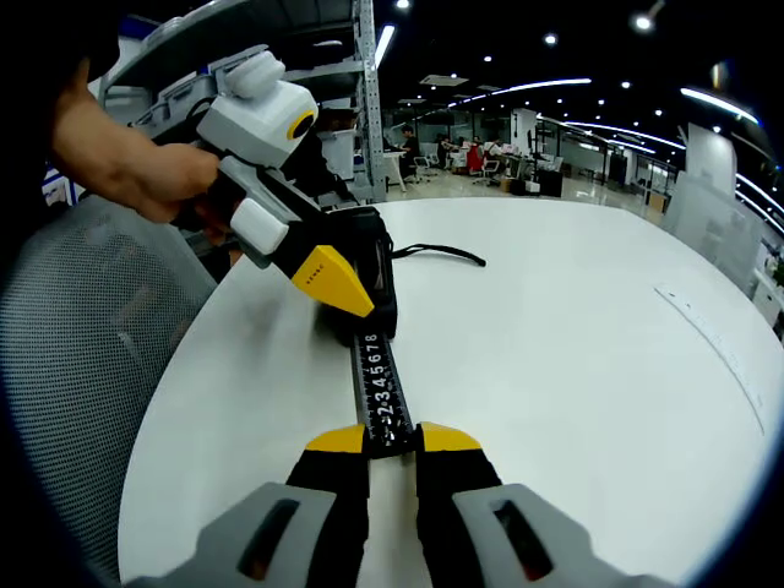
Width-wise, the tape measure at <382, 407> comes in at 2.5cm.
